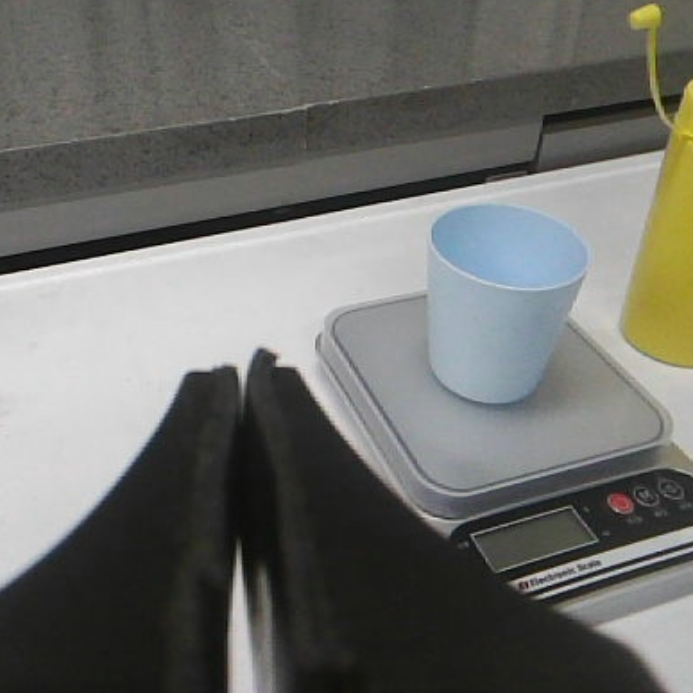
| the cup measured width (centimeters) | 6.8 |
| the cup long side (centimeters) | 10.1 |
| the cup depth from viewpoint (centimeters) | 46.3 |
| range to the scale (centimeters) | 42.4 |
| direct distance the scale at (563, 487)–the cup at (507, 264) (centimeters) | 11.3 |
